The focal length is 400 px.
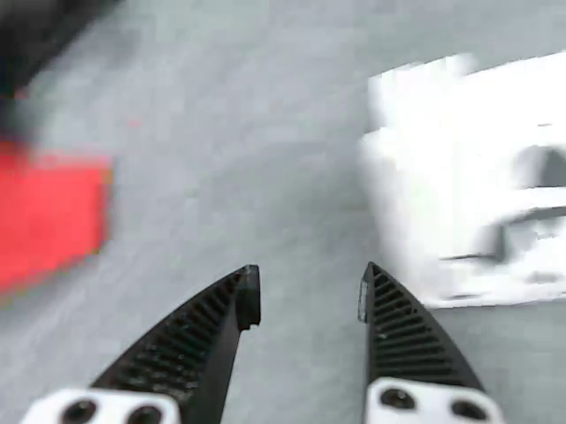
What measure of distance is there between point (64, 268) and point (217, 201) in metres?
0.08

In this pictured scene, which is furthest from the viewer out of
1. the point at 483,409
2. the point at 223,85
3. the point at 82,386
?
the point at 223,85

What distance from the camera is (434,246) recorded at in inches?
8.44

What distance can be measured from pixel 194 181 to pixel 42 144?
8.4 cm

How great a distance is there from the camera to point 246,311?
11.9 centimetres

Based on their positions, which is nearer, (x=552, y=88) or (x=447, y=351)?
(x=447, y=351)

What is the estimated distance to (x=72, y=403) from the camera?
0.07m

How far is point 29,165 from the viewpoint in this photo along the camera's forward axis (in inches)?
8.33

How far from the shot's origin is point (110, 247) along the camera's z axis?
0.680 ft

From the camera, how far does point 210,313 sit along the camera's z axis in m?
0.11

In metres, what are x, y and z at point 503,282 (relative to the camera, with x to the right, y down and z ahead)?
(0.121, 0.039, 0.212)

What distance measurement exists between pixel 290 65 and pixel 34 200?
153 millimetres

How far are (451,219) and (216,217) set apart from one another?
0.13 meters

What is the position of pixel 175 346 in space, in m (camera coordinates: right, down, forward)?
(-0.022, 0.032, 0.092)

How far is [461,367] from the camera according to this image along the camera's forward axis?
0.271 feet

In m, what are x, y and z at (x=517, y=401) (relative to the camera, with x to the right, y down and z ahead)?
(0.122, 0.097, 0.201)

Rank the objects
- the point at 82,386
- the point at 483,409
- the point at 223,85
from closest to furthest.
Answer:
the point at 483,409, the point at 82,386, the point at 223,85

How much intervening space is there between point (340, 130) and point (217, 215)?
8.2 cm

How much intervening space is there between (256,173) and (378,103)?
0.263 ft

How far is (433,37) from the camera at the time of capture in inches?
9.34

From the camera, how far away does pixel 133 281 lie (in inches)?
8.06

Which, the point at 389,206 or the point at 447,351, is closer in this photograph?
the point at 447,351
